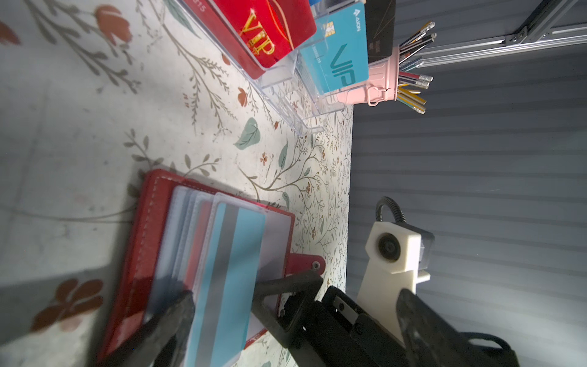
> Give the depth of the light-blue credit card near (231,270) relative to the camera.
0.121 metres
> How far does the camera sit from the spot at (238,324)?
0.130 metres
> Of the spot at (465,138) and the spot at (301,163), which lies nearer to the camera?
the spot at (301,163)
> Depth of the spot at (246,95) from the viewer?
0.153 metres
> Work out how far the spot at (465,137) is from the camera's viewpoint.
0.609 metres
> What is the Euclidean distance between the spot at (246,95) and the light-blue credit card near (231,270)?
0.113 metres
